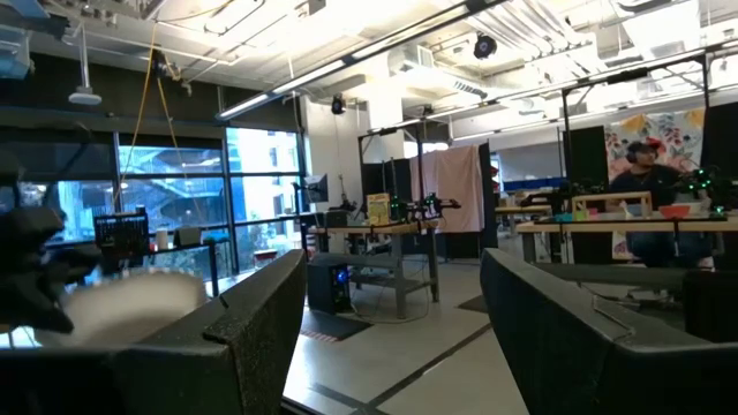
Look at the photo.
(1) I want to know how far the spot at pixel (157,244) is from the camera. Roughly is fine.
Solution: 361 centimeters
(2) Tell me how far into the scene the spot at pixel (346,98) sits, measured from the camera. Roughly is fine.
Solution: 511 centimeters
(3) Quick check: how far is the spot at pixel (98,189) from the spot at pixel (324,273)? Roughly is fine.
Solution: 255 centimeters
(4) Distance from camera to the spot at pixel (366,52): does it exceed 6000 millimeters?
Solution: no
